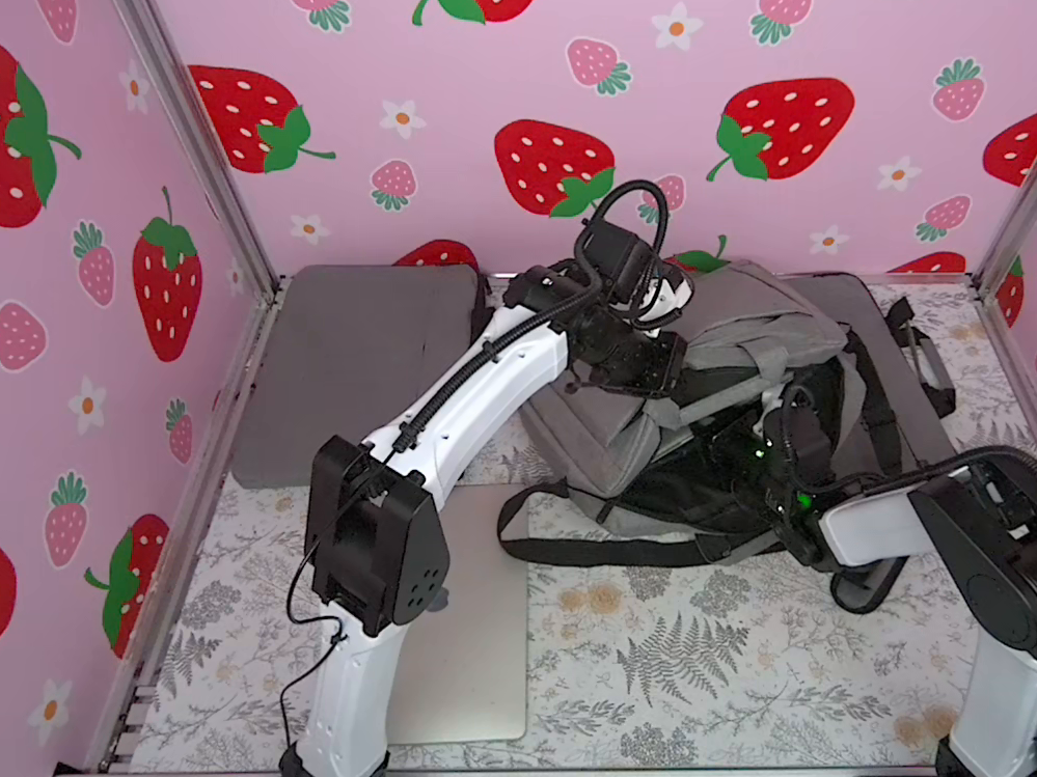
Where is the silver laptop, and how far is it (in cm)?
(463, 678), 86.8 cm
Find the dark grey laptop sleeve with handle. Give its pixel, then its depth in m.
(889, 416), 0.947 m
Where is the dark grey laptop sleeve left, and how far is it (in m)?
(348, 343), 1.201 m
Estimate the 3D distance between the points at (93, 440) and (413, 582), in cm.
53.2
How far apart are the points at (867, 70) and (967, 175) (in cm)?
25.0
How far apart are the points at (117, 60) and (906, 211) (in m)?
1.098
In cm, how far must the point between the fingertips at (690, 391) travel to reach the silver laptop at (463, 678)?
42.0
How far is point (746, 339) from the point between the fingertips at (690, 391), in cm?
8.5
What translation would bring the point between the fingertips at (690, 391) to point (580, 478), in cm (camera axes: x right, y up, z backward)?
-12.4, -10.2, -2.1
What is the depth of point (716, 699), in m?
0.832
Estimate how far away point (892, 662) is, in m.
0.857
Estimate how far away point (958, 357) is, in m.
1.150
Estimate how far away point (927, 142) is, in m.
1.082
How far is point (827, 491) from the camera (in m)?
0.789
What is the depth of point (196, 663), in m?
0.858
